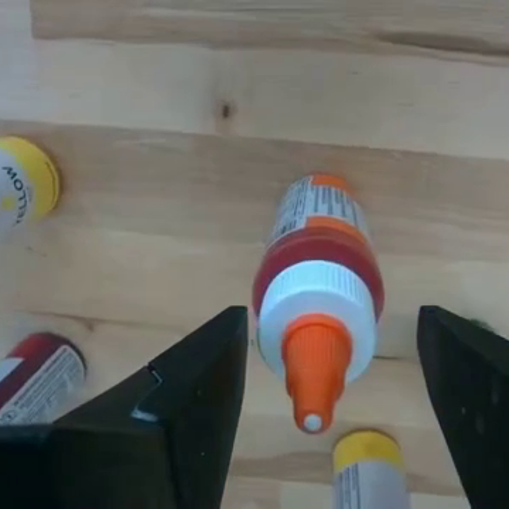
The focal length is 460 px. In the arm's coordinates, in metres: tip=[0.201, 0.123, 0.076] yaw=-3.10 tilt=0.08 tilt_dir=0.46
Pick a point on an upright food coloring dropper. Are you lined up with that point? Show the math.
Upright food coloring dropper: at (318, 306)
Where the gripper would land: (342, 331)
Error right in the picture ≈ -0.006 m
Error up in the picture ≈ 0.011 m
Picture right, in the arm's axes = (cos(yaw), sin(yaw)) = (cos(-3.10), sin(-3.10)) = (-0.999, -0.042)
Picture up, in the arm's axes = (-sin(yaw), cos(yaw)) = (0.042, -0.999)
Move = error right × picture right + error up × picture up = -0.006 × (-0.999, -0.042) + 0.011 × (0.042, -0.999) = (0.006, -0.011) m
New position = tip + move = (0.201, 0.123) + (0.006, -0.011) = (0.207, 0.112) m
Length of the move = √(0.006² + (-0.011)²) = 0.013 m
Lined up (within 0.02 m)? 0.013 < 0.02, so yes
